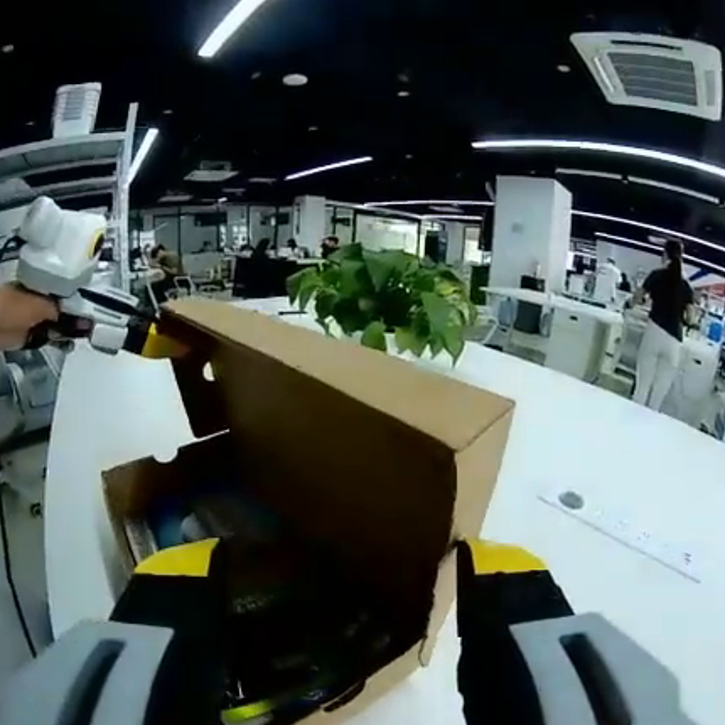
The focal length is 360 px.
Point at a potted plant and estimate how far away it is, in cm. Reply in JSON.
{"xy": [365, 292], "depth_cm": 60.2}
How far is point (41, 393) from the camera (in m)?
1.665
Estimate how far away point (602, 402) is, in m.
0.710
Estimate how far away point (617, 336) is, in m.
2.436
